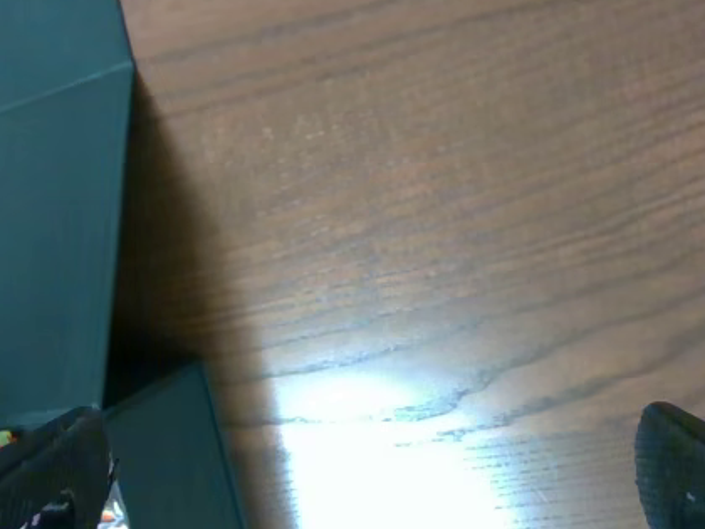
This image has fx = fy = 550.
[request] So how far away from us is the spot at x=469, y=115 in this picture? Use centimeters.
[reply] I'd estimate 24.9 cm.
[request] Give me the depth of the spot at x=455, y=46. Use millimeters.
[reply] Depth: 246 mm.
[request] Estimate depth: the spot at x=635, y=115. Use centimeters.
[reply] Estimated at 22.9 cm.
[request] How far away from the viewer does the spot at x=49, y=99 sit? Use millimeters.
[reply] It's about 308 mm away.
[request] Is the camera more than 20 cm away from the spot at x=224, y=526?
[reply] Yes
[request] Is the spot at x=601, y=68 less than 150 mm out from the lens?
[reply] No
